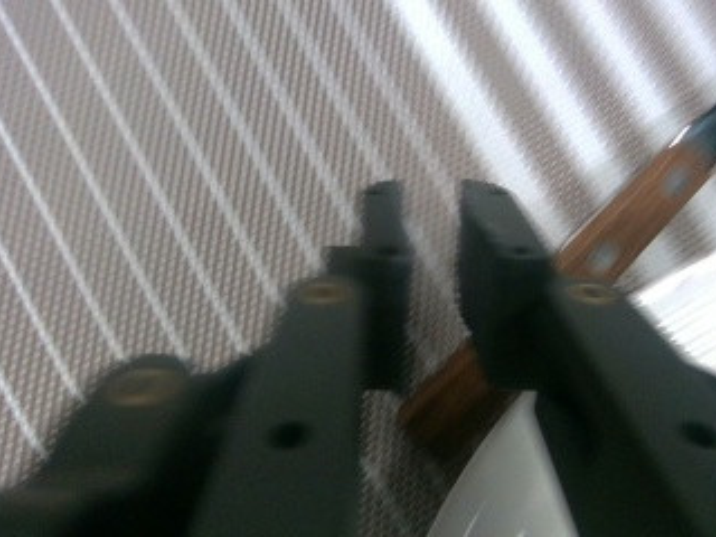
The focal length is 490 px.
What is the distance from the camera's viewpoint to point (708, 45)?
0.136 meters

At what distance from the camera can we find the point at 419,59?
0.138m

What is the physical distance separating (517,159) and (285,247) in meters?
0.070

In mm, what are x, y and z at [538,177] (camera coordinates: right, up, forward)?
(51, 26, 135)

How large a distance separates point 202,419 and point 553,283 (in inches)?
2.30

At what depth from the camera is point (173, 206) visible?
0.444ft

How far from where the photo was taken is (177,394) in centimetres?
6.4

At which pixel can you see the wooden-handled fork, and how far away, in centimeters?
[641,213], 13.0 centimeters

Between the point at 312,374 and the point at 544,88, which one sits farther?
the point at 544,88

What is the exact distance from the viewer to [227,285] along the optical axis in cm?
13.3

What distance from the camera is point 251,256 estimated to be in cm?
13.4

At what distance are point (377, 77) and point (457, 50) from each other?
0.082 ft

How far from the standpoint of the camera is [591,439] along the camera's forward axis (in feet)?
0.204

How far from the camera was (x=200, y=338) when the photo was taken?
0.132 m

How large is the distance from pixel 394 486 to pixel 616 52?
0.449 feet

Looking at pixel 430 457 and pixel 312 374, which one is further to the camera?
pixel 430 457

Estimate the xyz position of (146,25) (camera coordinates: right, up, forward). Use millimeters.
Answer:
(-59, 68, 141)

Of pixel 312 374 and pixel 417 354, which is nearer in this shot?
pixel 312 374
